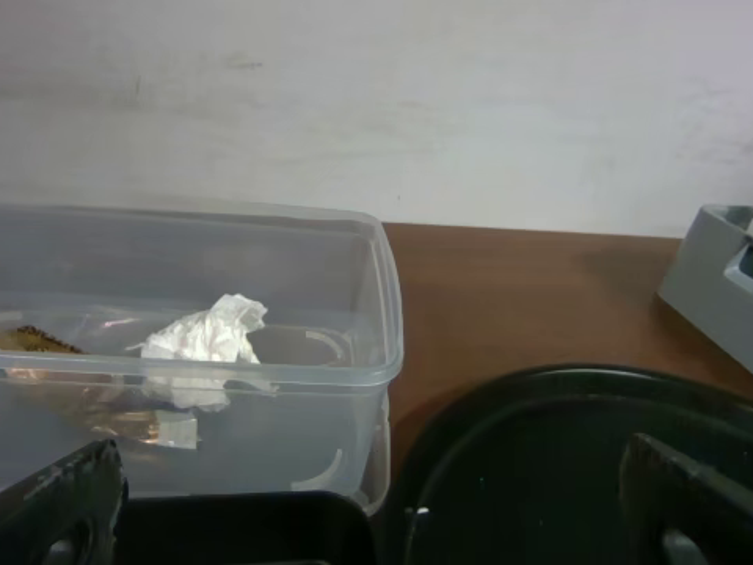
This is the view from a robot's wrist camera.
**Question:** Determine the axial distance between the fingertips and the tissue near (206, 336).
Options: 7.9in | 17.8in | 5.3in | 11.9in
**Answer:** 7.9in

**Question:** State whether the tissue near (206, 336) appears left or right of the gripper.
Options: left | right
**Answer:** left

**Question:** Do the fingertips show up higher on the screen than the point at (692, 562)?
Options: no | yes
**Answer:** yes

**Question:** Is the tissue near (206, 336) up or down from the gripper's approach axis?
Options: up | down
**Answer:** down

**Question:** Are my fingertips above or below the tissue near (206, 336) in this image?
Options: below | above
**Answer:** below

